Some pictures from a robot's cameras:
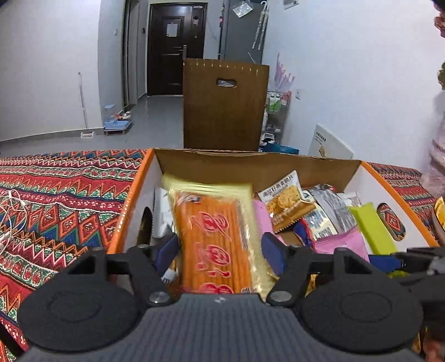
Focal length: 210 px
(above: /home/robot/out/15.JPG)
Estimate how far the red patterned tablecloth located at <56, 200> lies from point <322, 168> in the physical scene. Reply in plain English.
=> approx 39.5 cm
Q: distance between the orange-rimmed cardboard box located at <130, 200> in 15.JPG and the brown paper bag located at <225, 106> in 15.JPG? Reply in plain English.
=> Roughly 80.4 cm in a straight line.
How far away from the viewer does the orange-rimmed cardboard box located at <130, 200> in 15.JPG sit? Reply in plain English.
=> It's roughly 15.9 cm from the lens.
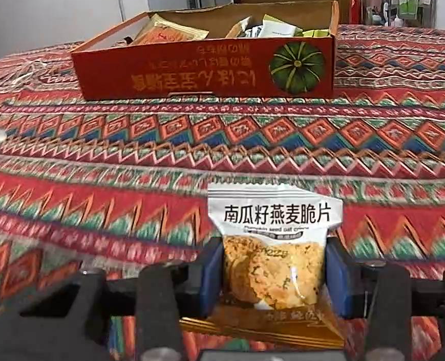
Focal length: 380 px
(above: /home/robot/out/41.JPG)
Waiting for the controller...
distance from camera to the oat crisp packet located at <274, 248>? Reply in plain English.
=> 12.6 cm or so.
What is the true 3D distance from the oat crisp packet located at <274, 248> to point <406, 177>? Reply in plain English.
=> That's roughly 17.8 cm.
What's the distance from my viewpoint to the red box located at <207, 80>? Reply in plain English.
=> Roughly 40.5 cm.
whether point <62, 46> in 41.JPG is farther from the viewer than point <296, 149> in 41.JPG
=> yes
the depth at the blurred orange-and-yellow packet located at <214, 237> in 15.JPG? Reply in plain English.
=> About 16.5 cm.
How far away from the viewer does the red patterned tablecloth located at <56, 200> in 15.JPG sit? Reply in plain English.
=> Looks like 23.4 cm.
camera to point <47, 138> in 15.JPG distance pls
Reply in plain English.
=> 203.6 cm.
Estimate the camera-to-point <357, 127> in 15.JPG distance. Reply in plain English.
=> 86.4 cm or so.
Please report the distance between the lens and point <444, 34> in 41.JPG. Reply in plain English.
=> It's roughly 56.1 cm from the lens.
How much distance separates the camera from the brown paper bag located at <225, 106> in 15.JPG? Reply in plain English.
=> Approximately 87.1 cm.
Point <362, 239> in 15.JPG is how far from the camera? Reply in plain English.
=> 17.6 cm, roughly.
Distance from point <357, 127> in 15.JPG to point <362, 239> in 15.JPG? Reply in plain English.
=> 94.2 cm or so.
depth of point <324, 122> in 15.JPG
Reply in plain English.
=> About 115.0 cm.
